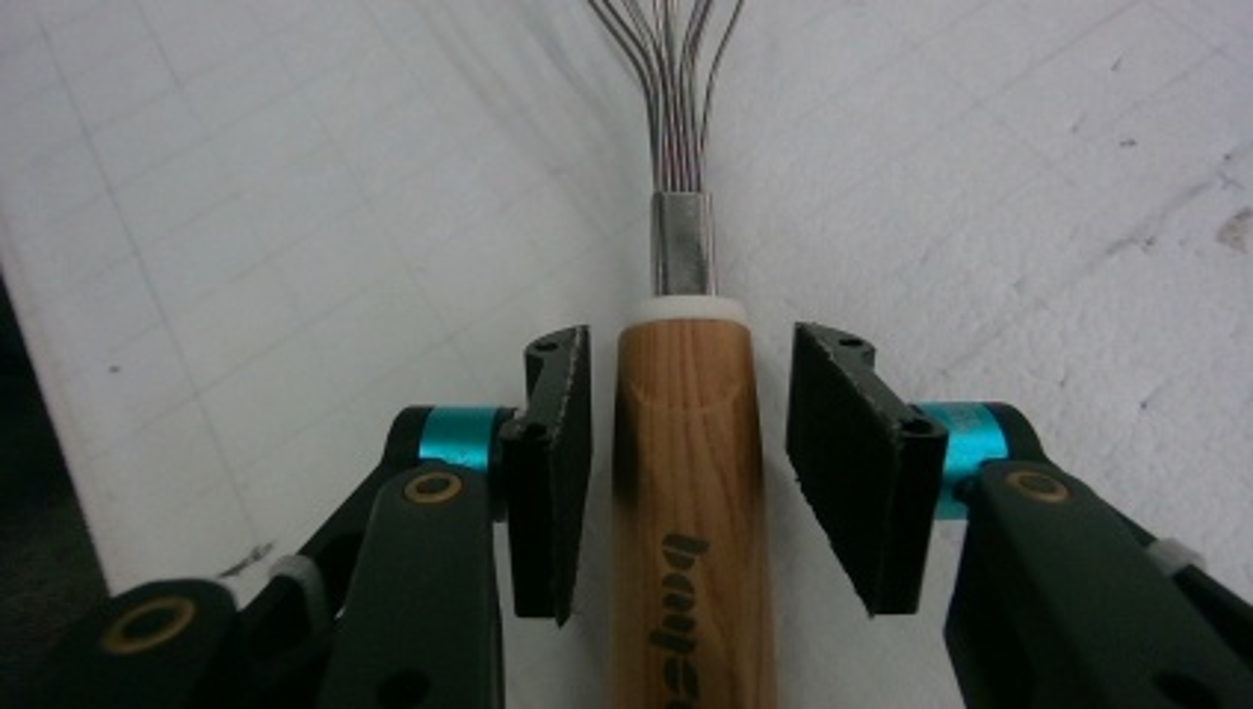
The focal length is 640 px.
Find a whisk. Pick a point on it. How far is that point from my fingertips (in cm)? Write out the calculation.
Where the fingertips would meet: at (676, 391), depth ≈ 11.2 cm
Whisk: at (692, 636), depth ≈ 7.3 cm
Forward = object depth - fingertip depth = 7.3 - 11.2 = -3.9 cm
Right of the fingertips ≈ -0.1 cm
Down from the fingertips ≈ 2.6 cm
Straight-line distance = √(forward² + right² + down²) = √((-3.9)² + (-0.1)² + 2.6²) = 4.7 cm
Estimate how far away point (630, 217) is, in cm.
12.9
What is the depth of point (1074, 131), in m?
0.128
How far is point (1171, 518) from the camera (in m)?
0.101
